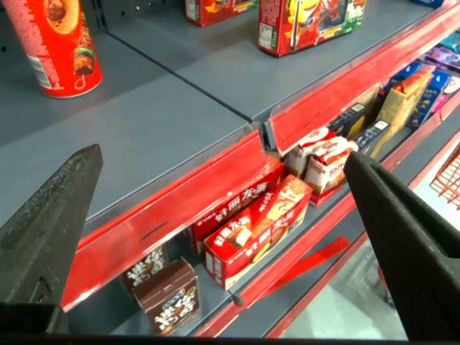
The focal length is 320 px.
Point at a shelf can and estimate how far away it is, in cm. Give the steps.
Location: (56, 43)
Edge pixels: (26, 52), (89, 32)
Apparent size = sqrt((89 - 26)^2 + (52 - 32)^2) = 66 px
Real size: about 6.1 cm
Distance from the camera = focal length * real size / apparent size = 320 * 6.1 / 66 = 29.6 cm
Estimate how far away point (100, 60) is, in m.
0.384
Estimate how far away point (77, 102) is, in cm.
32.9
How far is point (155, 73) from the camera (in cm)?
36.0
